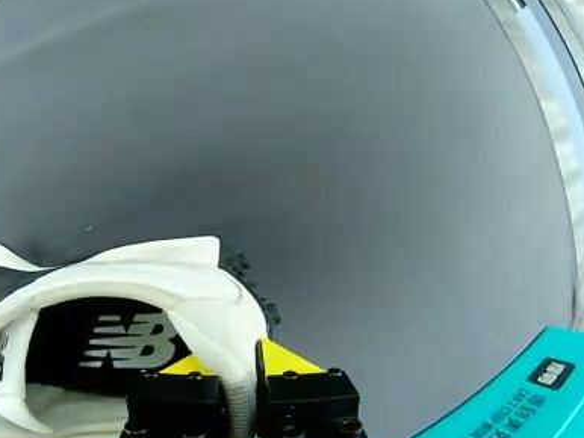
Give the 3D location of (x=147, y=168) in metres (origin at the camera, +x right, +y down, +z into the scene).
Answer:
(-0.114, -0.041, 0.233)

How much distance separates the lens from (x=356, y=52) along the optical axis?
0.969 feet

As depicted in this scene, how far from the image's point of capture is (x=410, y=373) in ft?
0.919

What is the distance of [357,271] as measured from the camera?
27.2 cm

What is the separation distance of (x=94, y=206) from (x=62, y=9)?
22.9cm

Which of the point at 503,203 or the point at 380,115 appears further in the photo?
the point at 503,203

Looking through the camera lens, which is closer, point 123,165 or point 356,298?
point 123,165

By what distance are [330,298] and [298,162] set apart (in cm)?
11.7

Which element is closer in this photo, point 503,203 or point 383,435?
point 383,435

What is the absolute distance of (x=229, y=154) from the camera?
0.251 metres

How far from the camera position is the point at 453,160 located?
31.5 cm

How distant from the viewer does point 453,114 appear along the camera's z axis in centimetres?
32.3

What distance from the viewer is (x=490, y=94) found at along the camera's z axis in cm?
35.1

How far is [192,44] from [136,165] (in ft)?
0.410

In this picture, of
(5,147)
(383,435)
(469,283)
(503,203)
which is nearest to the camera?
(5,147)

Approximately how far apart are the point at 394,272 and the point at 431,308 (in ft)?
0.207

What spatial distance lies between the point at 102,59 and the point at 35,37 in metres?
0.099

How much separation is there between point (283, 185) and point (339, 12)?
0.211 m

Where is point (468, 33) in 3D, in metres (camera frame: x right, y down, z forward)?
(0.269, -0.264, 0.358)

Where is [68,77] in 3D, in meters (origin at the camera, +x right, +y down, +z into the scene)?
(-0.198, -0.132, 0.218)

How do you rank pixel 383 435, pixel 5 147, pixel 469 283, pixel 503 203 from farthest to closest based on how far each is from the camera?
1. pixel 503 203
2. pixel 469 283
3. pixel 383 435
4. pixel 5 147

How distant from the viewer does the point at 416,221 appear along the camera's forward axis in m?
0.293

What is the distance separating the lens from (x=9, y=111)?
199 mm
